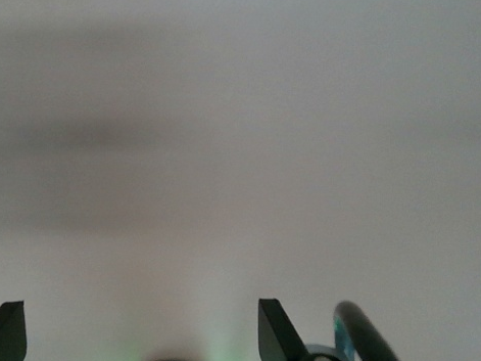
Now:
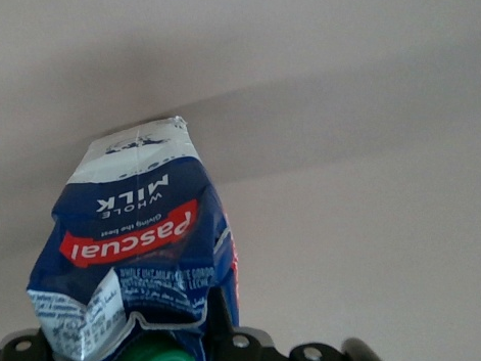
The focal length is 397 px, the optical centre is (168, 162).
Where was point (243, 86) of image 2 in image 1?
[305, 105]
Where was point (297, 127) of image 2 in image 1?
[328, 141]
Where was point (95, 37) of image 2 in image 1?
[225, 45]
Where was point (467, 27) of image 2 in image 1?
[446, 110]
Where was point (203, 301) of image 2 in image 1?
on the gripper
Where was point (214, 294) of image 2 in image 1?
on the gripper
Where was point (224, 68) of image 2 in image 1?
[297, 90]
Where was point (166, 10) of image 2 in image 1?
[276, 43]
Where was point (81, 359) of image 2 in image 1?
moved
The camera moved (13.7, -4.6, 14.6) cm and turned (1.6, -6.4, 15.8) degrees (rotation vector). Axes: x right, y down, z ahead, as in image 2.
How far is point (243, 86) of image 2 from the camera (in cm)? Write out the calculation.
Match in image 1: (305, 105)
Lens distortion: small
Corrected for the turn = (305, 105) rotated by (-1.6, 6.4, -15.8) degrees = (335, 71)
Disparity in x = 335 - 243 = 92 px
Pixels from centre = 335 - 168 = 167 px
Depth = (focal length * move right - pixels from centre * move ahead) / disparity = (397 * 13.7 - 167 * 14.6) / 92 = (5438.9 - 2438.2) / 92 = 3000.7 / 92 = 32.6 cm
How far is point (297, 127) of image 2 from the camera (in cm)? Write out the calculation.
Match in image 1: (328, 141)
Lens distortion: small
Corrected for the turn = (328, 141) rotated by (-1.6, 6.4, -15.8) degrees = (370, 100)
Disparity in x = 370 - 297 = 73 px
Pixels from centre = 370 - 168 = 202 px
Depth = (focal length * move right - pixels from centre * move ahead) / disparity = (397 * 13.7 - 202 * 14.6) / 73 = (5438.9 - 2949.2) / 73 = 2489.7 / 73 = 34.1 cm
